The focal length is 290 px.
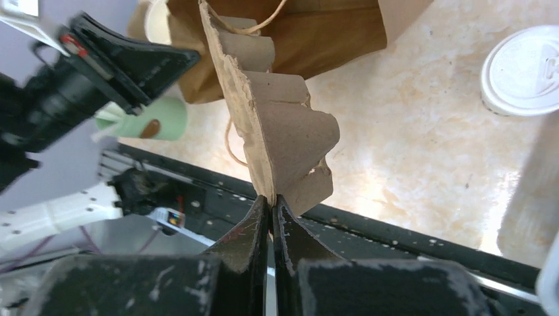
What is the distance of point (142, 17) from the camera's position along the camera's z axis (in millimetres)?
656

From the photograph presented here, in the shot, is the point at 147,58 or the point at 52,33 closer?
the point at 52,33

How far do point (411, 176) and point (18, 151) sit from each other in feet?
1.646

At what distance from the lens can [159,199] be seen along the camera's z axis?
620mm

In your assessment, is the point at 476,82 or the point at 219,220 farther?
the point at 219,220

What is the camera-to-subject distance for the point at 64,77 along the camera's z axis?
27.1 centimetres

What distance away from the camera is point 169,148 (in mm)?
692

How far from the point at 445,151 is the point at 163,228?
2.046ft

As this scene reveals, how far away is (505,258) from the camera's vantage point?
384mm

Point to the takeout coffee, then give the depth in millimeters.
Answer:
(524, 69), 284 millimeters

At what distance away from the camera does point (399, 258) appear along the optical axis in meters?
0.446

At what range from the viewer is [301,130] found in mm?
143

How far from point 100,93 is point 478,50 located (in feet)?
1.600

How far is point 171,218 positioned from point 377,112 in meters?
0.519

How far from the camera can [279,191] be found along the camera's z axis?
0.139m

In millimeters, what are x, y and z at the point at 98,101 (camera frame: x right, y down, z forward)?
(-189, -61, 295)

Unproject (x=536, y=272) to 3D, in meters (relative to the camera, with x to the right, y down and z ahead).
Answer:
(0.336, 0.147, 0.369)

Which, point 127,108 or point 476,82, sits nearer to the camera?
point 127,108
